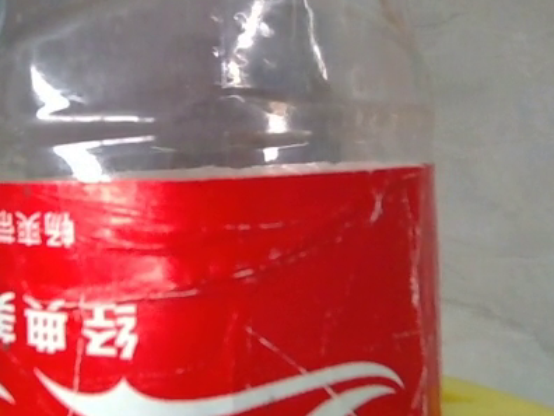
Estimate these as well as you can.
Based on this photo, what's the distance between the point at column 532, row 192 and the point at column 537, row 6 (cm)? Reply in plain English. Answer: The vector from the point at column 532, row 192 to the point at column 537, row 6 has a length of 17.6 centimetres.
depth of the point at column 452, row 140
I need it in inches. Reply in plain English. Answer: The point at column 452, row 140 sits 16.3 inches from the camera.
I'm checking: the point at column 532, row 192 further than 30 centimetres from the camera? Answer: Yes.
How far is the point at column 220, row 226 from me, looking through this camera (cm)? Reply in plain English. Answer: Seen from the camera, the point at column 220, row 226 lies at a depth of 5.1 centimetres.
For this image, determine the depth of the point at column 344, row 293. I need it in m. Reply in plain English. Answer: The estimated depth of the point at column 344, row 293 from the camera is 0.055 metres.
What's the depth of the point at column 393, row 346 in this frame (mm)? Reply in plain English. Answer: The camera is separated from the point at column 393, row 346 by 57 millimetres.
